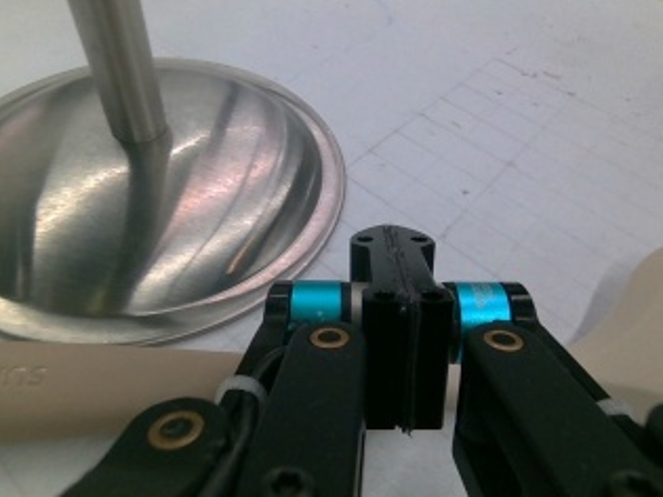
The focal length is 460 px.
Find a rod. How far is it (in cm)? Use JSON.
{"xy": [108, 17], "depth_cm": 12.3}
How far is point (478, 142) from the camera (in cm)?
20.8
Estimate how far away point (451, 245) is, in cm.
16.8
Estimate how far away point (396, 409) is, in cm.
7.3
